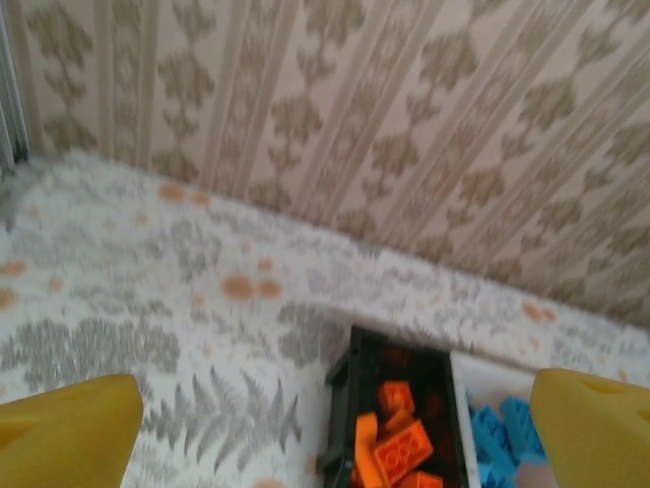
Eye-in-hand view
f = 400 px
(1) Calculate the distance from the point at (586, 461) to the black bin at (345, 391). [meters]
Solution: 0.325 m
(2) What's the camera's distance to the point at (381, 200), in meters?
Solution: 0.596 m
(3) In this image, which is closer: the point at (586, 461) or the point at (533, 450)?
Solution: The point at (586, 461)
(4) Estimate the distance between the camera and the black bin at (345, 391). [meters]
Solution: 0.383 m
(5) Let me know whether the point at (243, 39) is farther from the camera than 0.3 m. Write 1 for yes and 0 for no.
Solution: 1
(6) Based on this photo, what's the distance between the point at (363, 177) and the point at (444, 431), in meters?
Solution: 0.340 m
